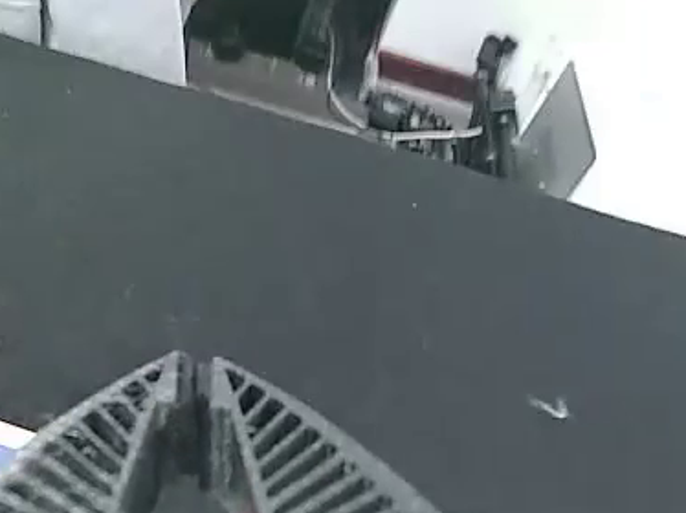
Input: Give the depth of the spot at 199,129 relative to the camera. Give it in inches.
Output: In camera coordinates, the spot at 199,129 has a depth of 20.0 in.
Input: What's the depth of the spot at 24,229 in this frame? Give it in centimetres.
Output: The range from the camera to the spot at 24,229 is 42.0 cm.
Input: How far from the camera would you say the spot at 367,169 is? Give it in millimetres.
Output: The distance from the camera to the spot at 367,169 is 525 mm.
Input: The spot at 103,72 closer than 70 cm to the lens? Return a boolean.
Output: true
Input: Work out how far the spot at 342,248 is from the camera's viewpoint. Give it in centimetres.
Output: From the viewpoint of this photo, the spot at 342,248 is 47.3 cm away.
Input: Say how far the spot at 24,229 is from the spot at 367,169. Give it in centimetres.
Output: Straight-line distance, the spot at 24,229 to the spot at 367,169: 21.3 cm.
